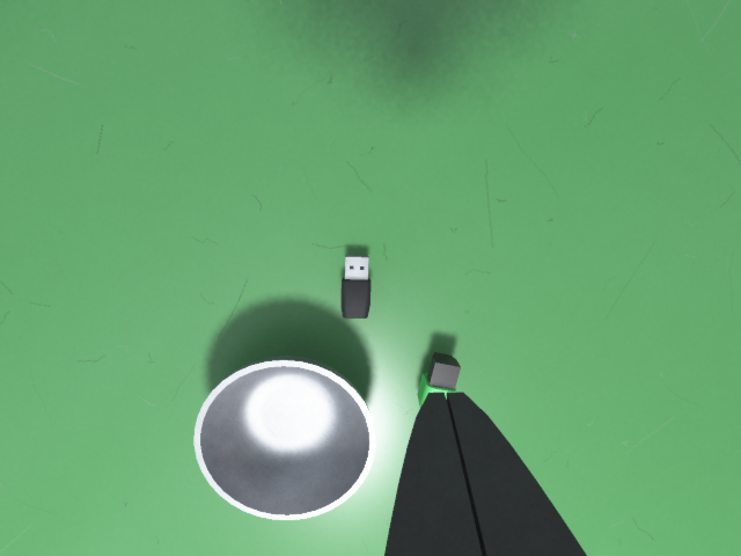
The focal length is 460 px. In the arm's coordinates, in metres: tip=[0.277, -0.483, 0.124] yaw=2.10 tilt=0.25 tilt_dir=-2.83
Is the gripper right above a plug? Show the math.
Plug: at (356, 287)
Spot straight below the gripper: (399, 285)
Gap right in the picture ≈ -0.022 m
Gap up in the picture ≈ 0.001 m
Picture right, in the arm's axes = (cos(yaw), sin(yaw)) = (cos(2.10), sin(2.10)) = (-0.505, 0.863)
Picture up, in the arm's axes = (-sin(yaw), cos(yaw)) = (-0.863, -0.505)
Move = gap right × picture right + gap up × picture up = -0.022 × (-0.505, 0.863) + 0.001 × (-0.863, -0.505) = (0.010, -0.019) m
New position = tip + move = (0.277, -0.483) + (0.010, -0.019) = (0.287, -0.502) m
Length of the move = √(0.010² + (-0.019)²) = 0.021 m
Lined up (within 0.02 m)? 0.021 ≥ 0.02, so no
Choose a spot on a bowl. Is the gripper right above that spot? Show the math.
Bowl: at (285, 438)
Spot straight below the gripper: (399, 285)
Gap right in the picture ≈ -0.065 m
Gap up in the picture ≈ -0.085 m
Picture right, in the arm's axes = (cos(yaw), sin(yaw)) = (cos(2.10), sin(2.10)) = (-0.505, 0.863)
Picture up, in the arm's axes = (-sin(yaw), cos(yaw)) = (-0.863, -0.505)
Move = gap right × picture right + gap up × picture up = -0.065 × (-0.505, 0.863) + (-0.085) × (-0.863, -0.505) = (0.106, -0.013) m
New position = tip + move = (0.277, -0.483) + (0.106, -0.013) = (0.383, -0.496) m
Length of the move = √(0.106² + (-0.013)²) = 0.107 m
Lined up (within 0.02 m)? 0.107 ≥ 0.02, so no
